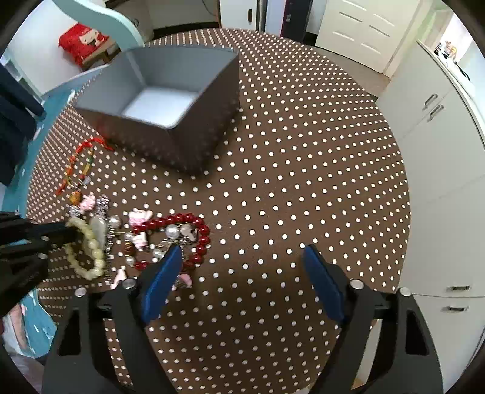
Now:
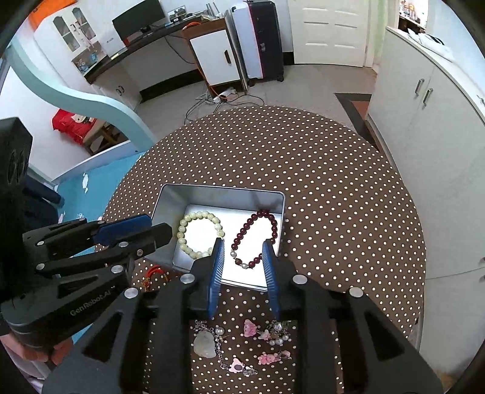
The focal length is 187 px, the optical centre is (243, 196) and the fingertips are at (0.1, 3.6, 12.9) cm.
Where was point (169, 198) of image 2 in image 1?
[128, 70]
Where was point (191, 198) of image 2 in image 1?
[152, 78]
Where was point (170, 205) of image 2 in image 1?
[127, 80]
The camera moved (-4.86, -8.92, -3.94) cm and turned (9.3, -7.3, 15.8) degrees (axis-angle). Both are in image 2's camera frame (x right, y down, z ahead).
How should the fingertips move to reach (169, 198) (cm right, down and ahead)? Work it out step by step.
Match in image 1: (128, 70)
Lens distortion: too large to triangulate
Depth ≈ 22.1 cm
Right of the camera ≈ -9.2 cm
Down from the camera ≈ 0.3 cm
From the fingertips = (right, down, depth) - fingertips = (-9.2, 0.3, 22.1) - (0.1, 3.6, 12.9) = (-9.3, -3.3, 9.2) cm
Between the fingers? no
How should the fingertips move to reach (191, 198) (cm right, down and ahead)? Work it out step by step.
Match in image 1: (152, 78)
Lens distortion: too large to triangulate
Depth ≈ 24.0 cm
Right of the camera = (x - centre x) × depth / focal length = (191 - 243) × 24.0 / 187 = -6.7 cm
Down from the camera = (y - centre y) × depth / focal length = (198 - 196) × 24.0 / 187 = 0.3 cm
From the fingertips = (right, down, depth) - fingertips = (-6.7, 0.3, 24.0) - (0.1, 3.6, 12.9) = (-6.8, -3.3, 11.1) cm
Between the fingers? no
